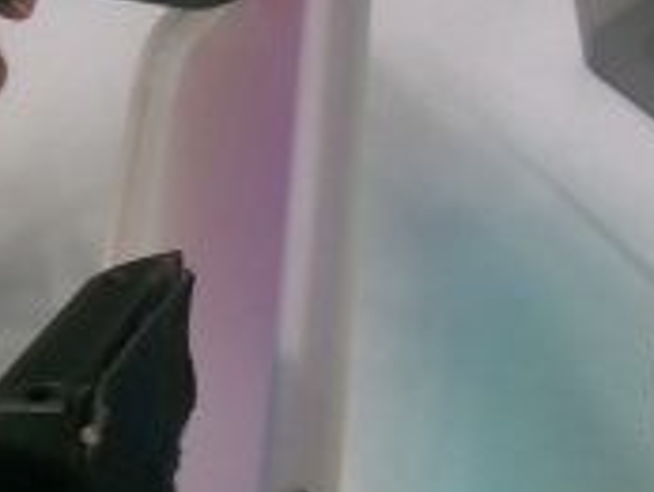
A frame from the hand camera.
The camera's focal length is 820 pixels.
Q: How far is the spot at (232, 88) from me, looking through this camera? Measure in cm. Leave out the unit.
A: 14.9
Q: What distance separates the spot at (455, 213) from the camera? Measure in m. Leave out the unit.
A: 0.279
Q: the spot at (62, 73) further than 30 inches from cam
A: no
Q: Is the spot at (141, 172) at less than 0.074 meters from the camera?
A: no
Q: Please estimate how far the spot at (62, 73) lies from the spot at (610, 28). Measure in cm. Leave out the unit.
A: 27.4
